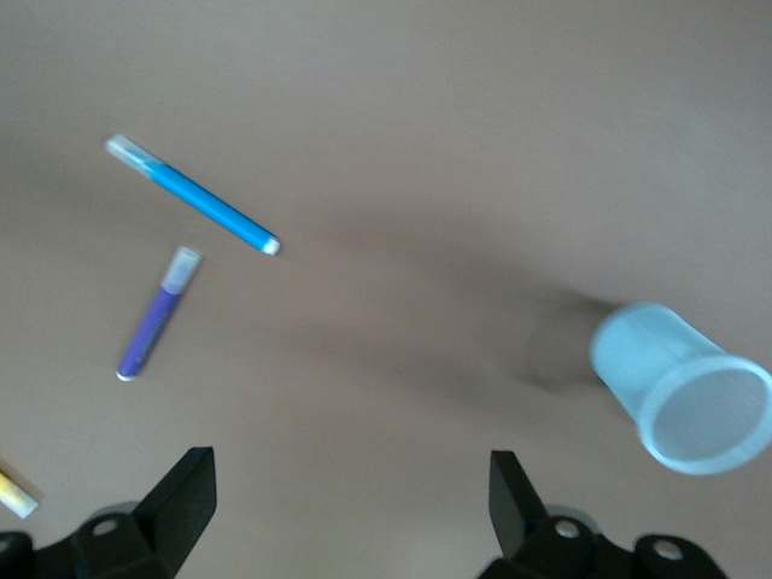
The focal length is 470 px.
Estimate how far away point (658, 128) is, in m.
0.333
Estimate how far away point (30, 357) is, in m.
0.396
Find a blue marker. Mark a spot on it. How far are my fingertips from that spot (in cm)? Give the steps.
Where the fingertips would meet: pixel (358, 461), depth ≈ 16.4 cm
Blue marker: pixel (118, 145), depth ≈ 33.4 cm
Forward = object depth − fingertip depth = 33.4 − 16.4 = 17.0 cm
Right of the fingertips ≈ -18.4 cm
Down from the fingertips ≈ -16.5 cm
Straight-line distance = √(forward² + right² + down²) = √(17.0² + (-18.4)² + (-16.5)²) = 30.0 cm
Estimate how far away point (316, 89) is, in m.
0.322
